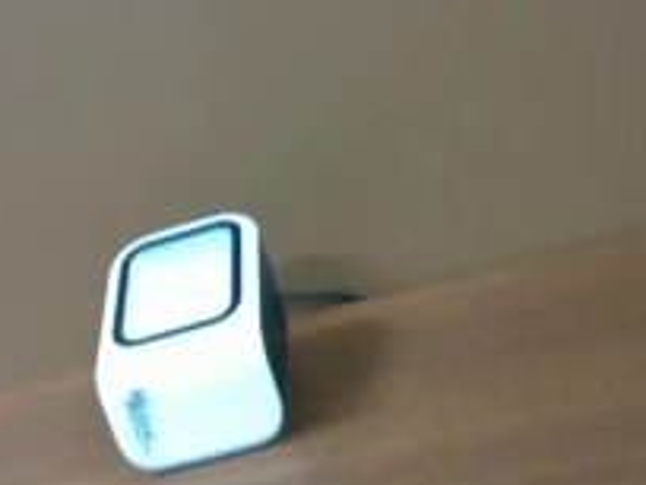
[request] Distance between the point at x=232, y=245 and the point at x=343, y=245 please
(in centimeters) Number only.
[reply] 9.2
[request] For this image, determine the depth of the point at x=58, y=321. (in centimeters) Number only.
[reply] 67.8
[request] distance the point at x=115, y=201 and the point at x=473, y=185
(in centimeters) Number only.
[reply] 21.9
